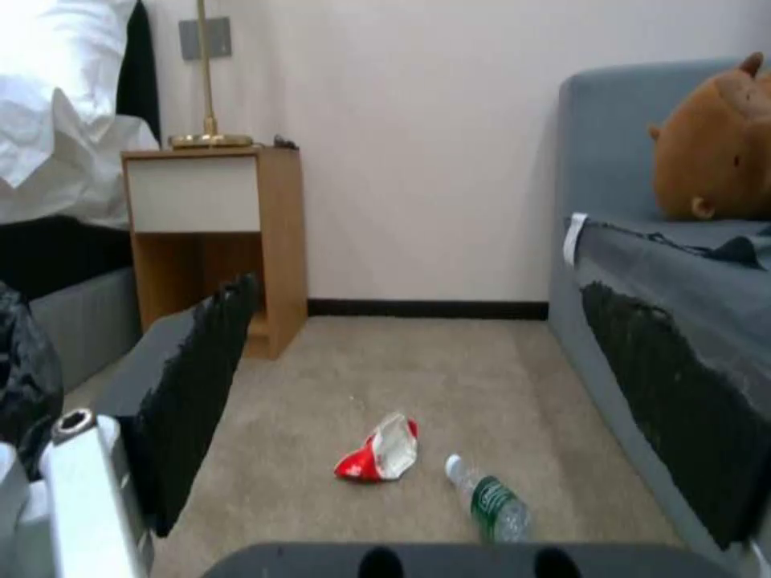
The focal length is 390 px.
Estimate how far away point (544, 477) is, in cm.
69.3
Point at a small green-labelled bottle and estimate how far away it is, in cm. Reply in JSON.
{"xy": [491, 502], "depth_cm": 56.4}
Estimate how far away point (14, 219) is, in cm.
81.1
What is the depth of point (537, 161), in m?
1.253
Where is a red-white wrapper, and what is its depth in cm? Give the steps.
Pixel: (377, 458)
Edge pixels: (358, 480), (416, 425)
Span in pixels = sqrt((416 - 358)^2 + (480 - 425)^2) = 80 px
Physical span ≈ 14.3 cm
Distance from the camera = focal length * physical span / span in pixels = 390 * 14.3 / 80 = 69.7 cm
